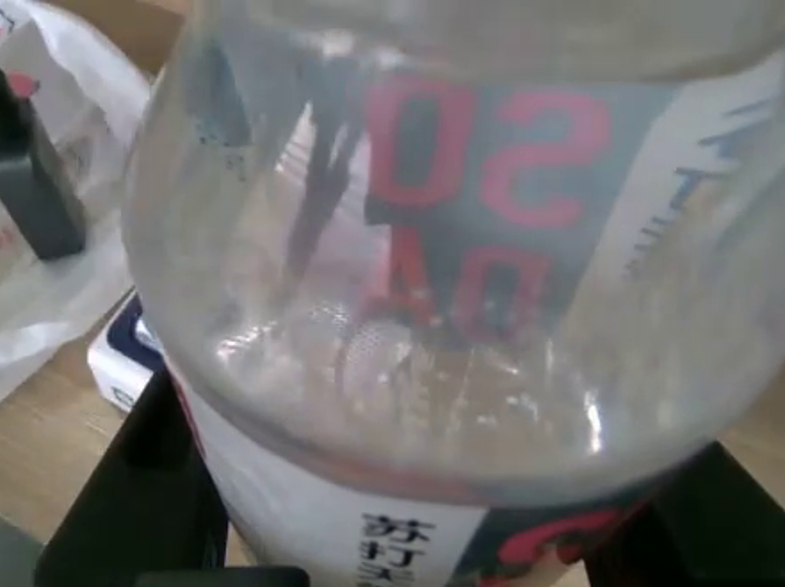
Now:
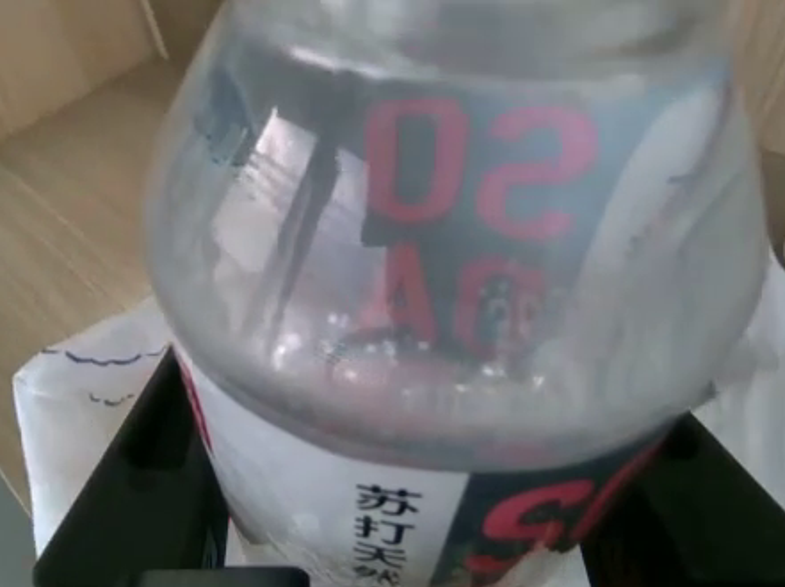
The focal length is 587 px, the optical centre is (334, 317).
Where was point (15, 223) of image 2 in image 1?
out of view
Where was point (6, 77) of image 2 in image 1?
out of view
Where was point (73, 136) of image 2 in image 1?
out of view
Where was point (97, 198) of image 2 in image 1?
out of view
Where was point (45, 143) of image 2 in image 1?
out of view
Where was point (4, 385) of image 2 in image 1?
out of view
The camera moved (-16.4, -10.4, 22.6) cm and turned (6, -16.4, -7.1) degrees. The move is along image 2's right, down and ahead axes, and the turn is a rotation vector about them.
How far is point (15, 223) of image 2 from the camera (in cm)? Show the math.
Match in image 1: out of view, so can't triangulate
Estimated depth ≈ 45.2 cm
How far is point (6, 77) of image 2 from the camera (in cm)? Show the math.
Match in image 1: out of view, so can't triangulate
Estimated depth ≈ 50.4 cm
